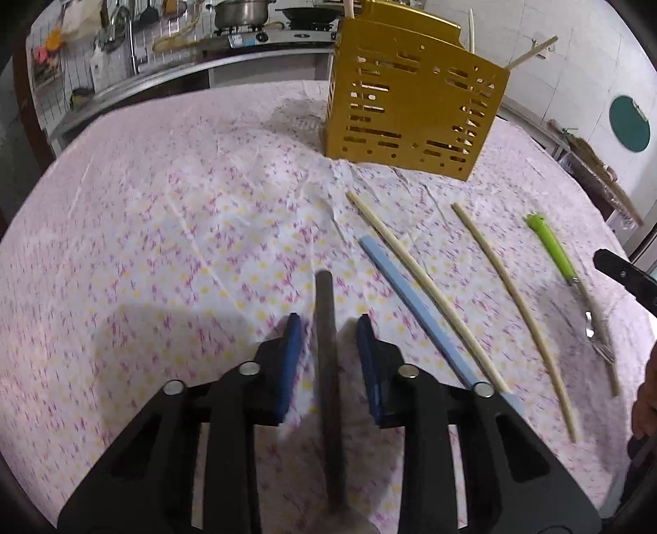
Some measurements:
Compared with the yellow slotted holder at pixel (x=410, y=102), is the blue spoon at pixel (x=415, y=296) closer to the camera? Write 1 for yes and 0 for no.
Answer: 1
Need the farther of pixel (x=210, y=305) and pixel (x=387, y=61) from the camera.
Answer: Pixel (x=387, y=61)
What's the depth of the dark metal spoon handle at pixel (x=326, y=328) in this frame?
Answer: About 12.1 centimetres
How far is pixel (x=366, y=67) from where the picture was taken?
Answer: About 14.7 centimetres
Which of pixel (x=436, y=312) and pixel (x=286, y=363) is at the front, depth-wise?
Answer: Pixel (x=286, y=363)
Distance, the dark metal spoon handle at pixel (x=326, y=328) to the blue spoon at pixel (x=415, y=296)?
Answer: About 5.4 centimetres
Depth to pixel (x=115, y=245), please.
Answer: About 13.2 centimetres
